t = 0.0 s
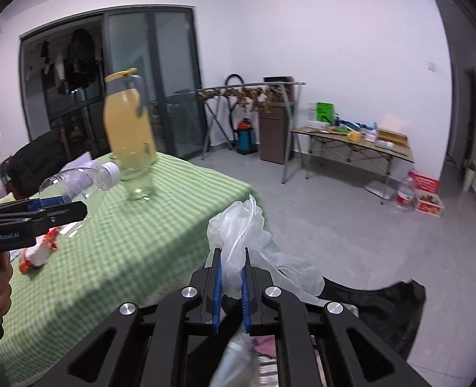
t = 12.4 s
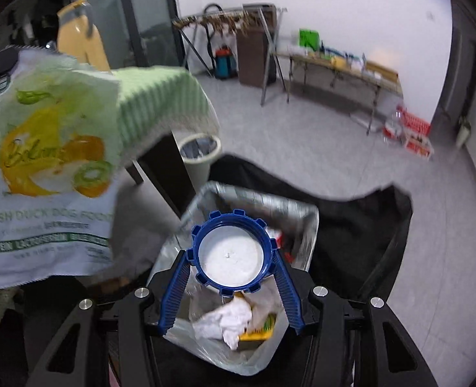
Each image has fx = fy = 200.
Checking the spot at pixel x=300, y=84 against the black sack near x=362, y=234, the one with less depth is the black sack near x=362, y=234.
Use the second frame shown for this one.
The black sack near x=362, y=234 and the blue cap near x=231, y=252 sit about 276mm from each other.
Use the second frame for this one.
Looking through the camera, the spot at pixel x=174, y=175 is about 454mm away.
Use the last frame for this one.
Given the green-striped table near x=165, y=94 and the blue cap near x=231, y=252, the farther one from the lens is the green-striped table.
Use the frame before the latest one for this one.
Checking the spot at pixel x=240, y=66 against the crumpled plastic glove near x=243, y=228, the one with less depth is the crumpled plastic glove near x=243, y=228.
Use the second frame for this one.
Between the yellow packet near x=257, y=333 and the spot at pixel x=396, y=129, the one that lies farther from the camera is the spot at pixel x=396, y=129.
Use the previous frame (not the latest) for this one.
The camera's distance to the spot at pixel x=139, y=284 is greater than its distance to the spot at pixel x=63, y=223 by 118mm.
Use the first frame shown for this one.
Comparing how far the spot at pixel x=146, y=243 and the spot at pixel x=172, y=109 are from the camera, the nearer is the spot at pixel x=146, y=243.
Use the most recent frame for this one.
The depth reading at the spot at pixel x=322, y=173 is 1132mm.
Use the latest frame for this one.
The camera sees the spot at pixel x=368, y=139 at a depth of 1342mm.
